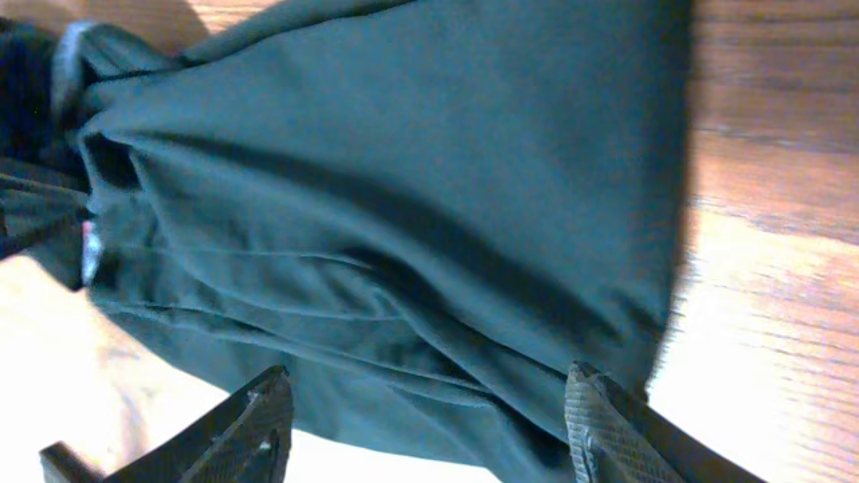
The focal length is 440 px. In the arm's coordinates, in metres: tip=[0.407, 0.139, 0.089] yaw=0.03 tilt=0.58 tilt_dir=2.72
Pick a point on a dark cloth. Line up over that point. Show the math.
Dark cloth: pixel (401, 188)
Spot straight below the gripper: (545, 290)
Offset right in the picture ≈ -0.067 m
Offset up in the picture ≈ 0.038 m
Picture right, in the arm's axes = (cos(yaw), sin(yaw)) = (cos(0.03), sin(0.03)) = (1.000, 0.030)
Picture up, in the arm's axes = (-sin(yaw), cos(yaw)) = (-0.030, 1.000)
Move = offset right · picture right + offset up · picture up = -0.067 · (1.000, 0.030) + 0.038 · (-0.030, 1.000) = (-0.068, 0.036) m
Target = tip + move = (0.407, 0.139) + (-0.068, 0.036) = (0.339, 0.175) m
Length of the move = √((-0.068)² + 0.036²) = 0.077 m
Lined up to begin with (within 0.02 m)? 0.077 ≥ 0.02, so no
